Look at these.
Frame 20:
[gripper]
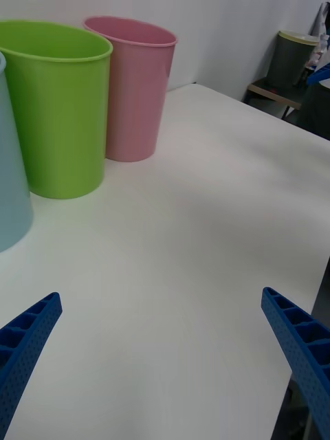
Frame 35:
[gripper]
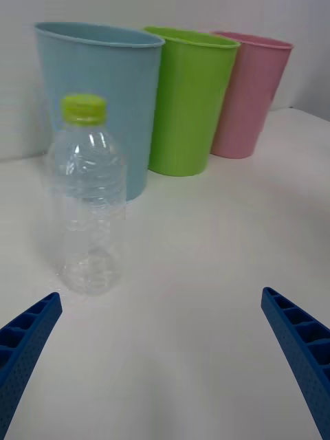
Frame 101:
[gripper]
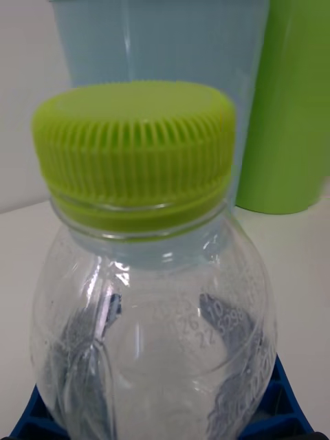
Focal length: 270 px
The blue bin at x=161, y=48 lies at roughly 15.5 cm from the camera.
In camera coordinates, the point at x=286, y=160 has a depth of 29.2 cm.
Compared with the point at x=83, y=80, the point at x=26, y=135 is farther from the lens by 14.2 cm.
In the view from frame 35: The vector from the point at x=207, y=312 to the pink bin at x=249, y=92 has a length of 42.2 cm.
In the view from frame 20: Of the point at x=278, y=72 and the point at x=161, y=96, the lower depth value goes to the point at x=161, y=96.
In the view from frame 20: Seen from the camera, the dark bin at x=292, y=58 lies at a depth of 136.4 cm.
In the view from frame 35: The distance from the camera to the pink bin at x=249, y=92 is 51.2 cm.
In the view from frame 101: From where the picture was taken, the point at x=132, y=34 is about 15.0 cm away.
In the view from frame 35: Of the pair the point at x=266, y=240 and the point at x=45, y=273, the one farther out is the point at x=266, y=240.
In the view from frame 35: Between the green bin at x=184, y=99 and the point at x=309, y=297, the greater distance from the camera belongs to the green bin at x=184, y=99.
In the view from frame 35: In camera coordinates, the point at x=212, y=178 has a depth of 53.3 cm.
